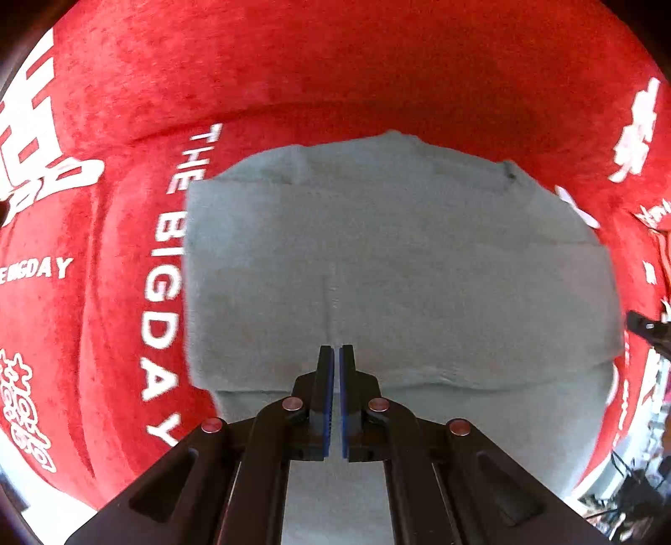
Question: Depth to pixel (327,396), please. (Unit: centimetres) Answer in a sentence.
Answer: I'd estimate 8.8 centimeters.

Question: Depth comparison between pixel (298,394) and pixel (546,289): which is farther? Answer in a sentence.
Answer: The more distant is pixel (546,289).

Question: I want to know how far pixel (498,355) is from the camera. (Unit: centimetres) Answer in a sentence.
Answer: Its depth is about 16.9 centimeters.

Question: distance from camera to pixel (241,446), in centimetres? Tell me briefly.
Answer: 6.6 centimeters.

Question: Please tell me the depth of pixel (293,207) as seen from the camera. (Unit: centimetres) Tell me briefly.
Answer: Close to 19.7 centimeters.

Question: Let me know the depth of pixel (263,238). (Unit: centimetres) Answer in a sentence.
Answer: The depth is 18.9 centimeters.

Question: Next, the distance between pixel (241,446) and pixel (293,207). (Unit: centimetres) Tell me briefly.
Answer: Just about 17.1 centimeters.

